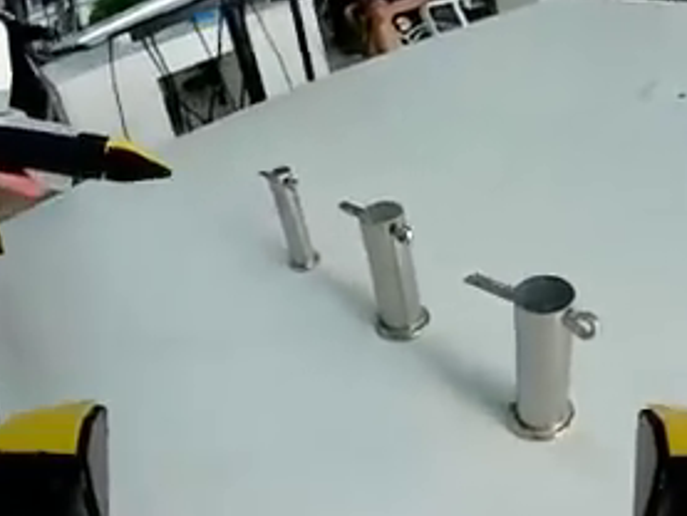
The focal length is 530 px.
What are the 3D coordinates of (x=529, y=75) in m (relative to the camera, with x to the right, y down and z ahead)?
(0.211, -0.200, 0.544)

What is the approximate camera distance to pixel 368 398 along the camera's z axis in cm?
22.4

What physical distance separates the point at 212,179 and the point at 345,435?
32.9cm

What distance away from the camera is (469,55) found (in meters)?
0.67

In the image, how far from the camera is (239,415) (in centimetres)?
23.0

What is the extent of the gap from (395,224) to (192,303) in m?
0.15

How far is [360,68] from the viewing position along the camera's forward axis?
2.365 feet

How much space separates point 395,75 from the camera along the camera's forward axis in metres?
0.65

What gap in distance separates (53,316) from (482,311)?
0.927 ft

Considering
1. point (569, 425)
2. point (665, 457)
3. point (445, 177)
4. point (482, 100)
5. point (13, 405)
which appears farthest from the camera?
point (482, 100)

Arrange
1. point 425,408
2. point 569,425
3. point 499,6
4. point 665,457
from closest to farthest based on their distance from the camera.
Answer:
point 665,457 → point 569,425 → point 425,408 → point 499,6

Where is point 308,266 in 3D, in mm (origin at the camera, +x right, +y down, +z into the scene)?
(-21, 5, 317)

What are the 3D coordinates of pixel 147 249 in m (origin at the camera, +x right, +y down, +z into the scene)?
(-0.150, -0.004, 0.388)

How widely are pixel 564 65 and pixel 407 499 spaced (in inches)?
21.32

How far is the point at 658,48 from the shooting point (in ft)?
1.80

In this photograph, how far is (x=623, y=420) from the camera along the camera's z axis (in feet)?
0.58

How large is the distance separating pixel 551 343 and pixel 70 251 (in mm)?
396

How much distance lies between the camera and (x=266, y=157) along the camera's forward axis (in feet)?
1.63

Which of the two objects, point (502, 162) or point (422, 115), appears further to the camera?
point (422, 115)

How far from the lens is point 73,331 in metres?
0.31

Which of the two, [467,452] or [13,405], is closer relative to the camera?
[467,452]

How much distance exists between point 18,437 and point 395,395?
0.16 meters

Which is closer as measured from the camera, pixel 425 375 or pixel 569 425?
pixel 569 425
